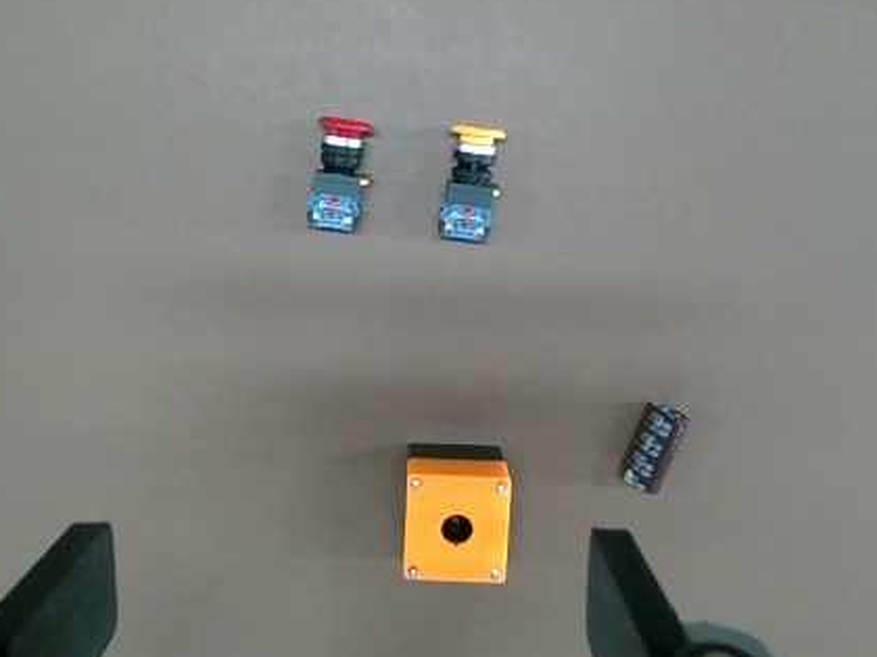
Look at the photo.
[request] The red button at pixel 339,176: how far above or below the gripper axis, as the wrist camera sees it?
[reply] up by 7 centimetres
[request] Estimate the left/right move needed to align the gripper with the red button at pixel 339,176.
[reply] left by 4 centimetres
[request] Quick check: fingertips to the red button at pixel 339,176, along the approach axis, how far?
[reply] 41 centimetres
